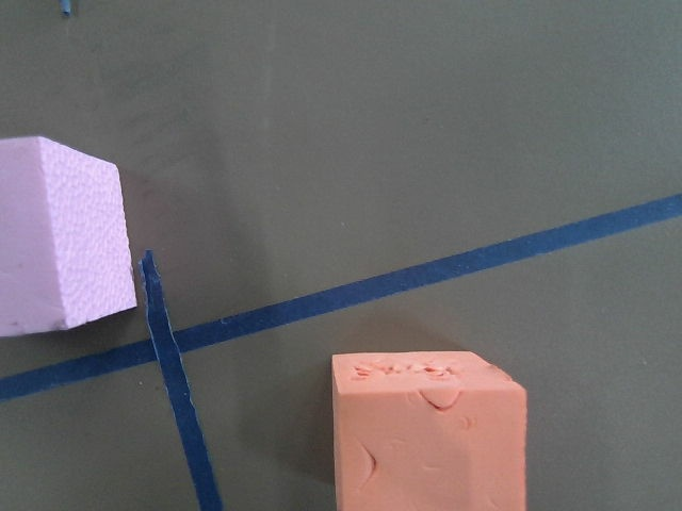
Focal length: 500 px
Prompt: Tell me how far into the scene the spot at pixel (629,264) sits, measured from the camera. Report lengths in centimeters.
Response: 22.0

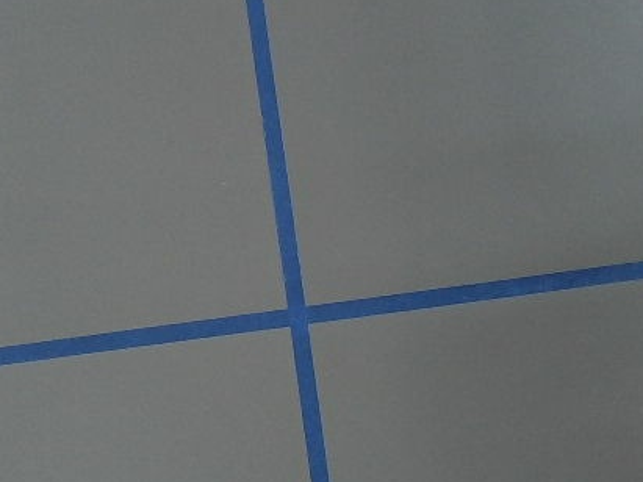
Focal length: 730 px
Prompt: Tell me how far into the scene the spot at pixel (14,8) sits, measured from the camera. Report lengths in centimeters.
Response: 39.8

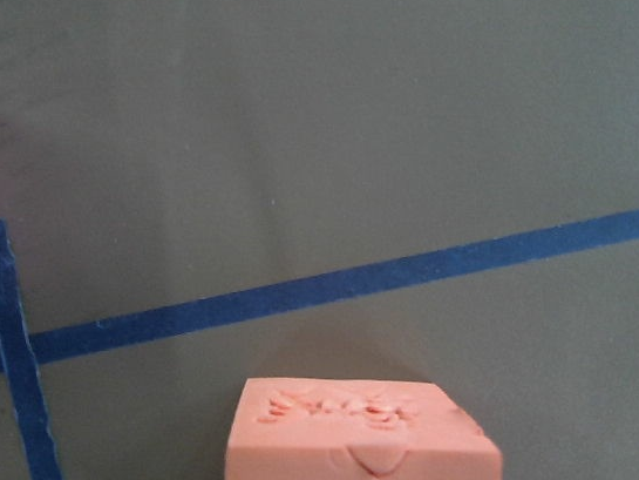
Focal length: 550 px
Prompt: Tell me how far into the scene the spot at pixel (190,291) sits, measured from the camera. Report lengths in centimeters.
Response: 17.2

